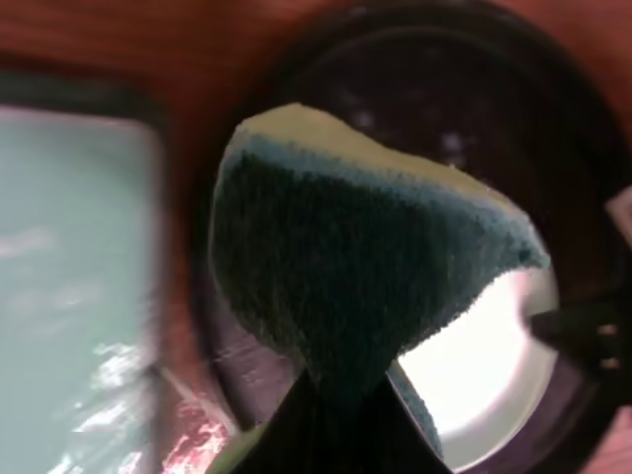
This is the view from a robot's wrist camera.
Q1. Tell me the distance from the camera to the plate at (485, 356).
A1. 294 mm

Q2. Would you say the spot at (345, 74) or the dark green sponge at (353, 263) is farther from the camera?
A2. the spot at (345, 74)

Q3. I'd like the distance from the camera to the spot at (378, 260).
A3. 87 mm

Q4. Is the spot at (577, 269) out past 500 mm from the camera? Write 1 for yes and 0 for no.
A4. 0

